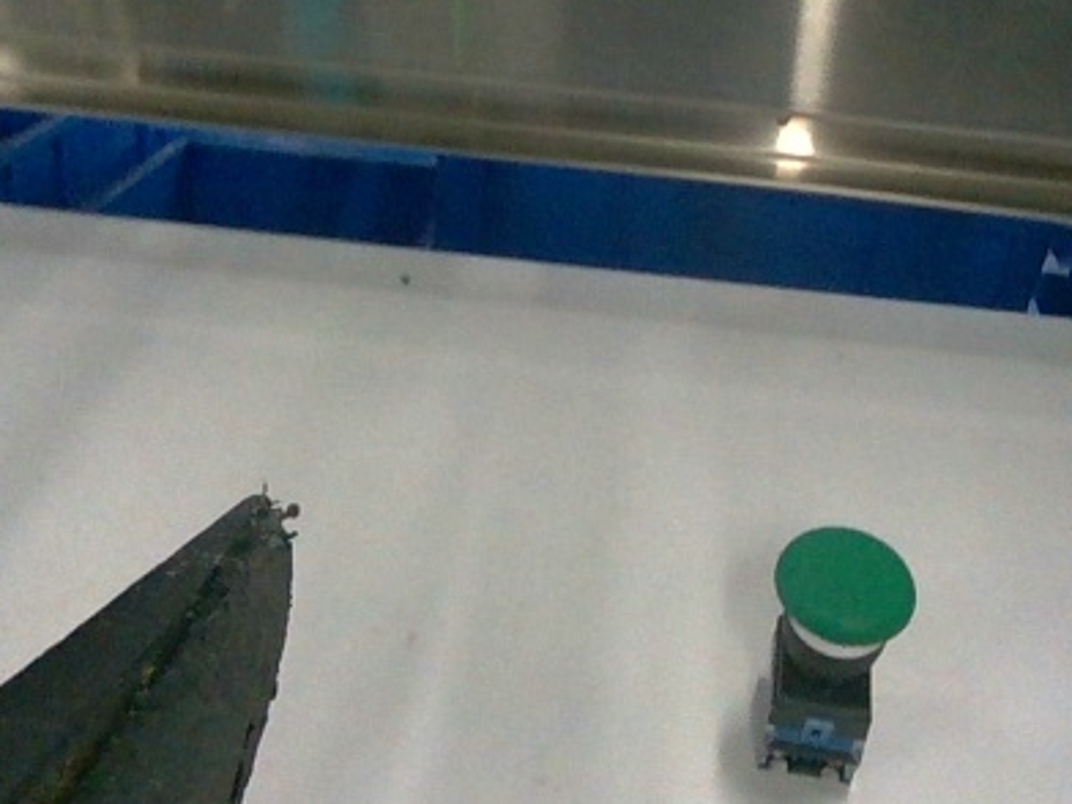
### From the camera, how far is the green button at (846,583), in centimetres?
29.4 cm

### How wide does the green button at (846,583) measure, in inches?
1.5 in

